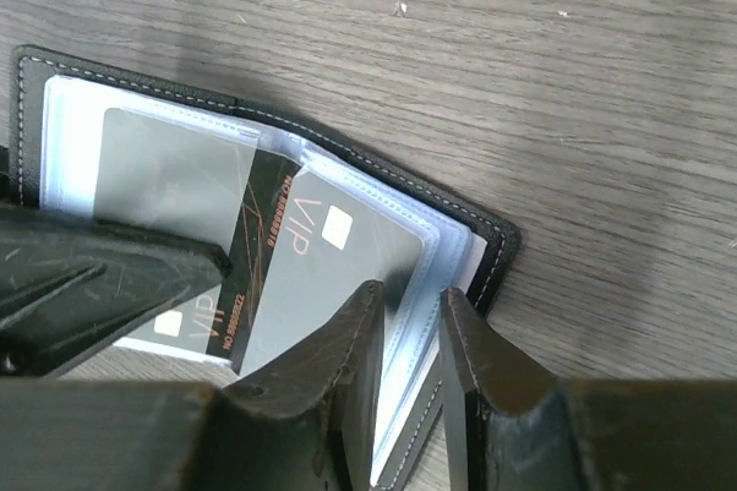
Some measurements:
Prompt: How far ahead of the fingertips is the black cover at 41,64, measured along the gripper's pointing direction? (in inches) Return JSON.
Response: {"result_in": 1.7}

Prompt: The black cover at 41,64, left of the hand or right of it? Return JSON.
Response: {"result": "left"}

